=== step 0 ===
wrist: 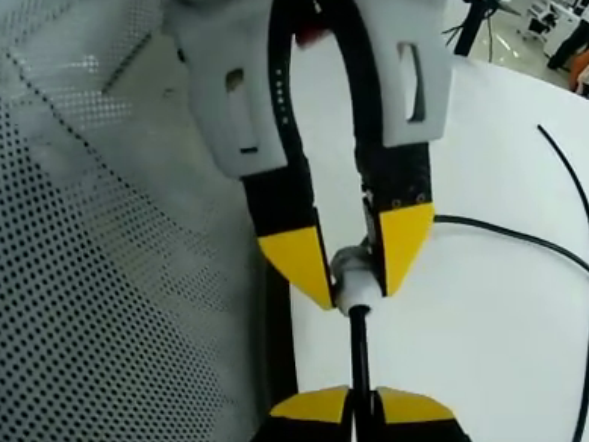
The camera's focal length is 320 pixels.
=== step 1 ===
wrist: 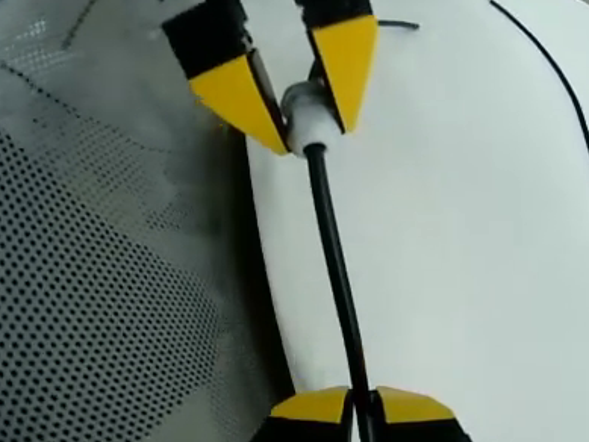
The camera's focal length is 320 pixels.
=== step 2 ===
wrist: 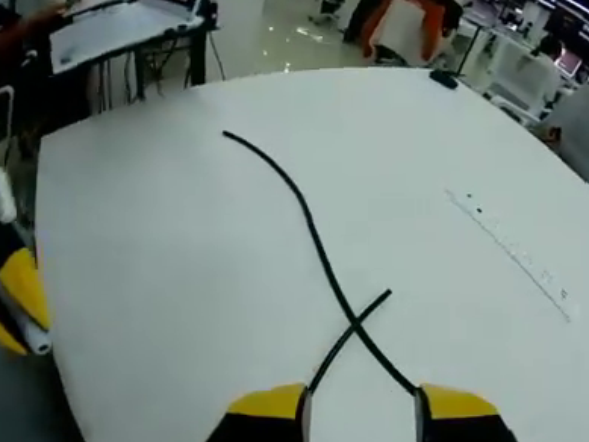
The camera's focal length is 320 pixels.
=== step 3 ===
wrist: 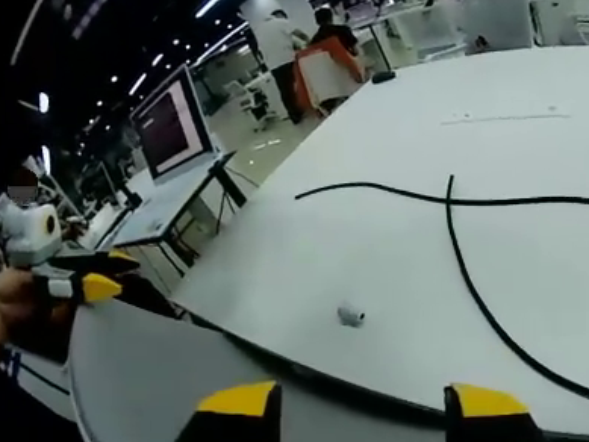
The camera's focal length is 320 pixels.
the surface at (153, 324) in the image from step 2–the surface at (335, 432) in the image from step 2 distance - 18.9 centimetres.
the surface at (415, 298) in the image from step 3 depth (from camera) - 34.3 centimetres.
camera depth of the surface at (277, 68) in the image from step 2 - 256.7 centimetres.
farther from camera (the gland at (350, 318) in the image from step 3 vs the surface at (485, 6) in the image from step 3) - The surface at (485, 6) in the image from step 3.
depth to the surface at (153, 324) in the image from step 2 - 27.1 centimetres.
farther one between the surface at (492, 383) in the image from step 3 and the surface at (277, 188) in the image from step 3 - The surface at (277, 188) in the image from step 3.
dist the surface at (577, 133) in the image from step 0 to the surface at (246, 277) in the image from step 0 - 56.2 centimetres.
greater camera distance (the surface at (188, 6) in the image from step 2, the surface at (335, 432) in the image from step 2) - The surface at (188, 6) in the image from step 2.
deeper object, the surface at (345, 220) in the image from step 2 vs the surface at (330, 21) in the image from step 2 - The surface at (330, 21) in the image from step 2.
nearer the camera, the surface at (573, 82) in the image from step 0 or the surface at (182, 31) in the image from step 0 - The surface at (182, 31) in the image from step 0.
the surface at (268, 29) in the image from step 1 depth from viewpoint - 24.4 centimetres.
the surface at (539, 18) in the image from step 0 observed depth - 289.1 centimetres.
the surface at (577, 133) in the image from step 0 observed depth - 37.2 centimetres.
